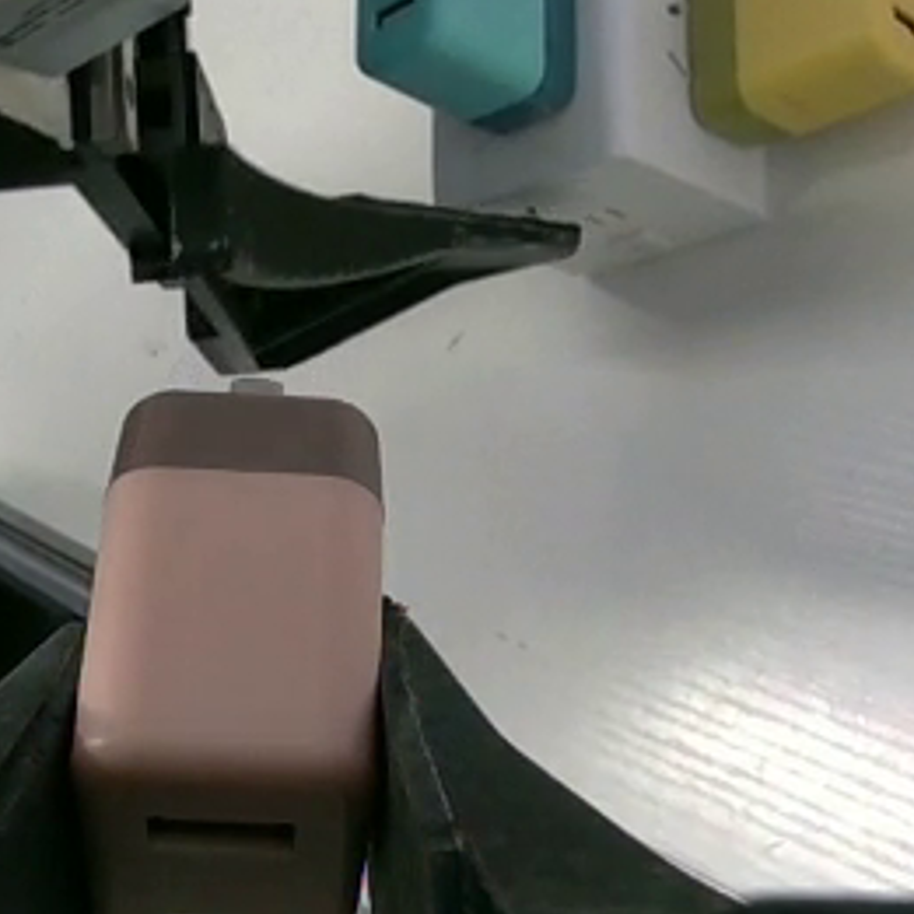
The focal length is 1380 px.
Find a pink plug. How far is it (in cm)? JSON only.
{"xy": [229, 733], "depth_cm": 11.3}
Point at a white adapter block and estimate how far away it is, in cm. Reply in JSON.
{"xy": [649, 134], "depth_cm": 29.7}
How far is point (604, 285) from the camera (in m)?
0.36
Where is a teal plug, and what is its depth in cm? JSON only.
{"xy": [467, 1], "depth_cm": 28.0}
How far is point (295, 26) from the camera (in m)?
0.49
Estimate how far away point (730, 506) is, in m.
0.33
